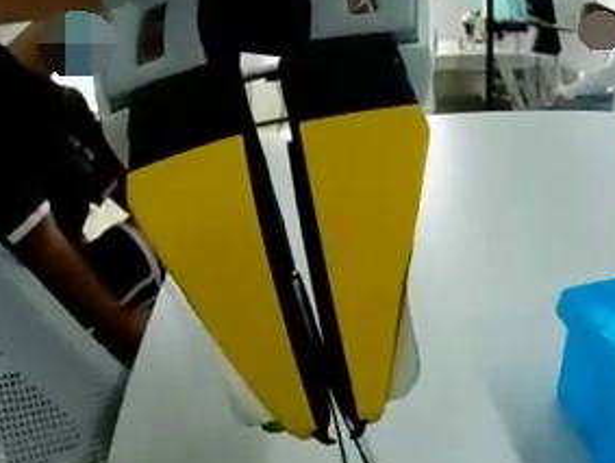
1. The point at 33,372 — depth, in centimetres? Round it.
21 cm.
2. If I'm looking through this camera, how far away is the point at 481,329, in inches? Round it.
9 in.
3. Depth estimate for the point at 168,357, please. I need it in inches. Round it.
10 in.
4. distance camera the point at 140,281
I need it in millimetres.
815 mm.
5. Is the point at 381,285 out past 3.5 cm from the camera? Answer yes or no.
Yes.
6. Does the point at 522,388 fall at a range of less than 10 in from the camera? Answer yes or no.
Yes.
